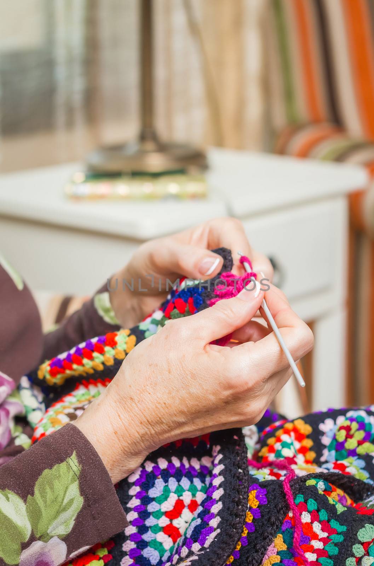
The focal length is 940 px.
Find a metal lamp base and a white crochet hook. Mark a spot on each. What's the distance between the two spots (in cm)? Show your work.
Metal lamp base: at (146, 158), depth ≈ 131.8 cm
White crochet hook: at (277, 331), depth ≈ 67.4 cm
Gap across the image ≈ 24.3 cm
Depth gap = 131.8 - 67.4 = 64.4 cm
Straight-line distance = √(gap across the image² + depth gap²) = √(24.3² + 64.4²) = 68.8 cm
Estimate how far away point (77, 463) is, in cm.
68.4
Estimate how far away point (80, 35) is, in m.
1.650
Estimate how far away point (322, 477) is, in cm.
71.7
